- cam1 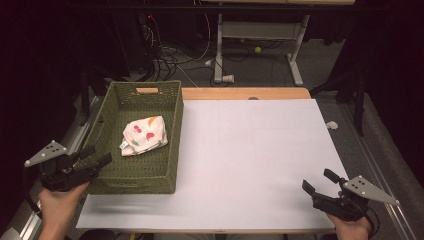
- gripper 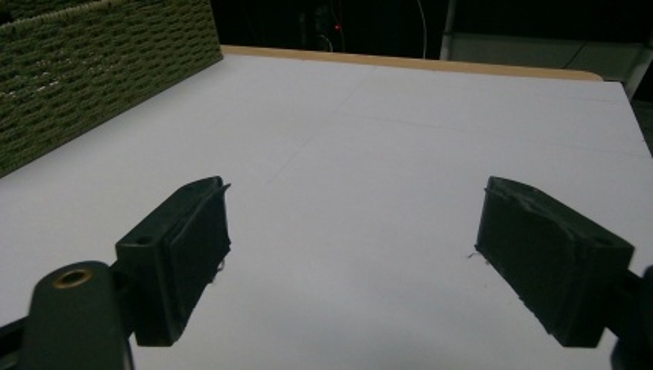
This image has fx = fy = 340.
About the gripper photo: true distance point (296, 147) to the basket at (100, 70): 25.5 cm
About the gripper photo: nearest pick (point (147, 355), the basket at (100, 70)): point (147, 355)
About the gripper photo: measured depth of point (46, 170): 32.0 cm
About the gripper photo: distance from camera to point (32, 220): 26.4 cm
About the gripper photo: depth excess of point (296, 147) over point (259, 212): 6.6 cm
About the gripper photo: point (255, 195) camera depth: 26.9 cm
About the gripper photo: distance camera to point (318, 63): 49.4 cm
